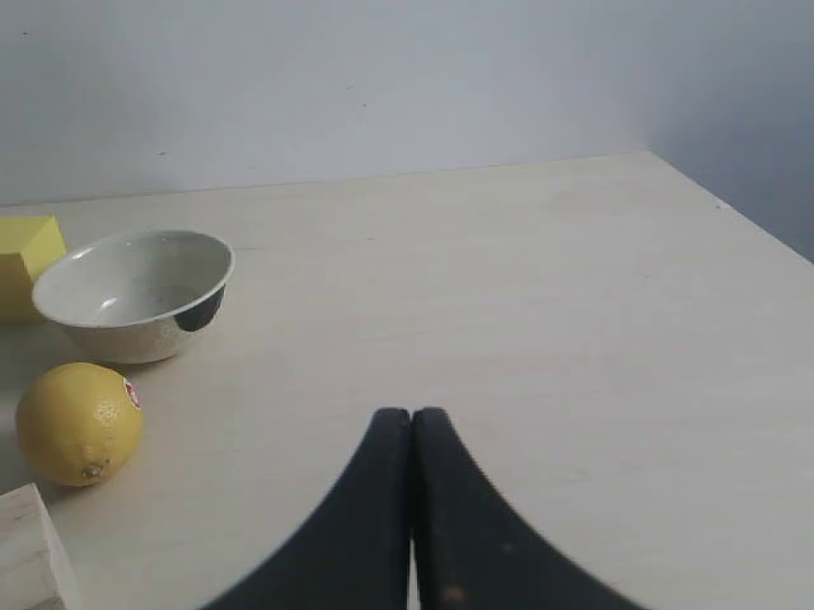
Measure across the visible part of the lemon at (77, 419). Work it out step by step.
Actual span ≈ 6.4 cm
Edge pixels: (58, 366), (100, 482)
Span in the image = √((100 - 58)² + (482 - 366)²) = 123 px
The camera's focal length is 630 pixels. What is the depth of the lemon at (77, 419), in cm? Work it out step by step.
Distance = focal length · actual span / span in the image = 630 · 6.4 / 123 = 32.8 cm
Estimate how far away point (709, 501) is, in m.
0.326
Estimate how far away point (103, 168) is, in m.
0.643
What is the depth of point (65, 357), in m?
0.435
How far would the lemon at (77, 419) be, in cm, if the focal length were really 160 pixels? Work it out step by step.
Distance = focal length · actual span / span in the image = 160 · 6.4 / 123 = 8.3 cm
